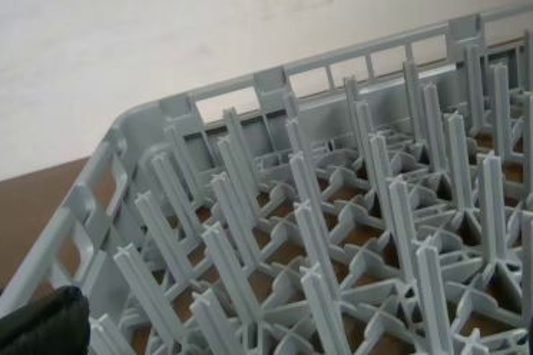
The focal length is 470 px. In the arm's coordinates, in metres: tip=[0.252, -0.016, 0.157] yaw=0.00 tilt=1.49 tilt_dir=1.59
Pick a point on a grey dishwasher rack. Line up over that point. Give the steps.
Grey dishwasher rack: at (426, 215)
Going straight down, the gripper lands: below the picture
Gap right in the picture ≈ 0.050 m
Gap up in the picture ≈ 0.212 m
Picture right, in the arm's axes = (cos(yaw), sin(yaw)) = (cos(0.00), sin(0.00)) = (1.000, 0.000)
Picture up, in the arm's axes = (-sin(yaw), cos(yaw)) = (0.000, 1.000)
Move = gap right * picture right + gap up * picture up = 0.050 * (1.000, 0.000) + 0.212 * (0.000, 1.000) = (0.050, 0.212) m
Goal = tip + move = (0.252, -0.016) + (0.050, 0.212) = (0.302, 0.196) m
Distance to move = sqrt(0.050^2 + 0.212^2) = 0.218 m
Lined up to begin with (within 0.02 m)? 0.218 >= 0.02, so no
